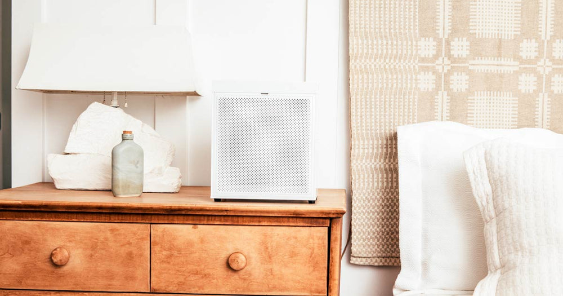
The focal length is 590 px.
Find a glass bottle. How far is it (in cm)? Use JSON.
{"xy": [126, 167], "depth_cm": 165.9}
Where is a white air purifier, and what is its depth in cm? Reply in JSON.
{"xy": [263, 141], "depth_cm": 160.9}
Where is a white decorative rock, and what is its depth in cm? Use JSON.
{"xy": [99, 148], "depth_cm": 178.0}
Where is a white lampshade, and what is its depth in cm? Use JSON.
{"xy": [109, 60], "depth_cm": 175.4}
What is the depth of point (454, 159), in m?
1.702
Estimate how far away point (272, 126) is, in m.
1.606
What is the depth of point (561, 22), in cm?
187.7
